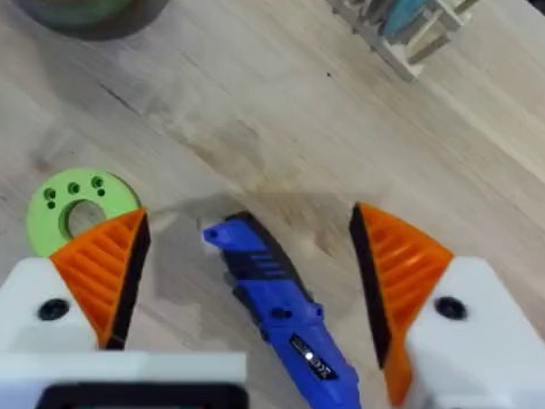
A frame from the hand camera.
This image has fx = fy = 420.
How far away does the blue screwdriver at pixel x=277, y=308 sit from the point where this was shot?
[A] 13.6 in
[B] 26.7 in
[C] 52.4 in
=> [A] 13.6 in
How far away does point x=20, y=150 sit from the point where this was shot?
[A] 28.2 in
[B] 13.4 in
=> [B] 13.4 in
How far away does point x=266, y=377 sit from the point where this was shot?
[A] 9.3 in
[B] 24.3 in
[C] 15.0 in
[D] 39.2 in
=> [C] 15.0 in
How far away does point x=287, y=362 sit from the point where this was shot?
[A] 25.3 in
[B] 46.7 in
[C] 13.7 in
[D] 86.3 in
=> [C] 13.7 in
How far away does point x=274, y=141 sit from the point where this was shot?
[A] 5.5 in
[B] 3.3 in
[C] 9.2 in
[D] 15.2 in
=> [D] 15.2 in
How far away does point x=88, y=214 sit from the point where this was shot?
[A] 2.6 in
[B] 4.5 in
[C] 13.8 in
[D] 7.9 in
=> [C] 13.8 in
